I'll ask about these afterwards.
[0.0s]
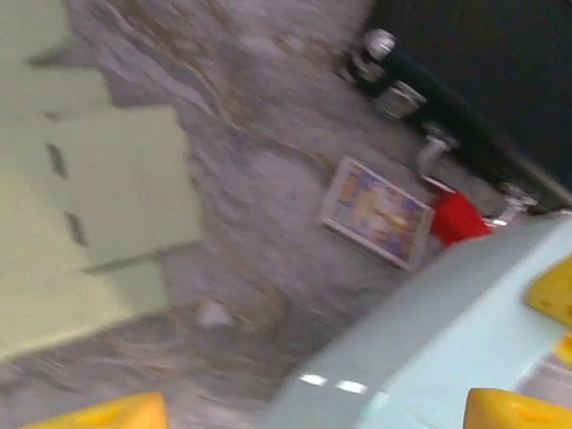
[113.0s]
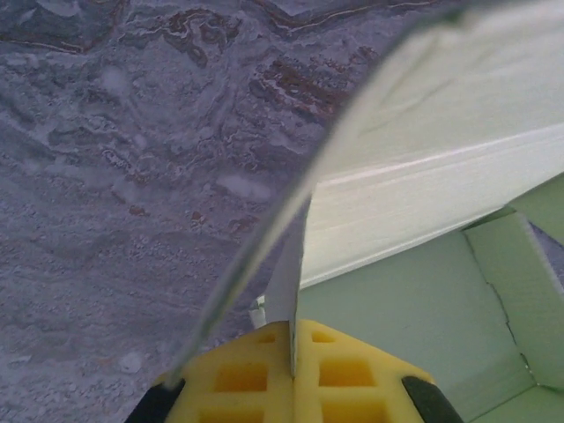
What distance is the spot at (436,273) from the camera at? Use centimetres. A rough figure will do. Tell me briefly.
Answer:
Looks like 15 cm.
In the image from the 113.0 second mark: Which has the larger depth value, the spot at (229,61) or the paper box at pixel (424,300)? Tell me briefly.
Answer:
The spot at (229,61), I'd say.
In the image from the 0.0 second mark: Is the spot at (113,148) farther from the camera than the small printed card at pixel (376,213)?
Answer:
No
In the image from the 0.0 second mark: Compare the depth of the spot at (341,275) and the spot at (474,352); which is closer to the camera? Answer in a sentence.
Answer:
The nearer one is the spot at (474,352).
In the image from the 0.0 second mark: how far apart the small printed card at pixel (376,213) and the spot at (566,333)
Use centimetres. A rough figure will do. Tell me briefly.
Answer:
Looks like 21 cm.
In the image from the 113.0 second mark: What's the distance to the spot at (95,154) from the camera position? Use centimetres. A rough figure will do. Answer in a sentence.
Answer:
The camera is 21 cm from the spot at (95,154).
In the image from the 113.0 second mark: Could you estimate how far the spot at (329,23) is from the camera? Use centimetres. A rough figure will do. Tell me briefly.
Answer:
About 26 cm from the camera.
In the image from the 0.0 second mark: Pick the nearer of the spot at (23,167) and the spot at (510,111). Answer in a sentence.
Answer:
The spot at (23,167) is closest.
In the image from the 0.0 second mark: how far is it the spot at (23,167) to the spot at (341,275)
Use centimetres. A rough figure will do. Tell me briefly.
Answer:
Looks like 23 cm.
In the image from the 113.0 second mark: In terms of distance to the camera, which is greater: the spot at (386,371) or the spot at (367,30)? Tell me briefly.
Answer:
Probably the spot at (367,30).
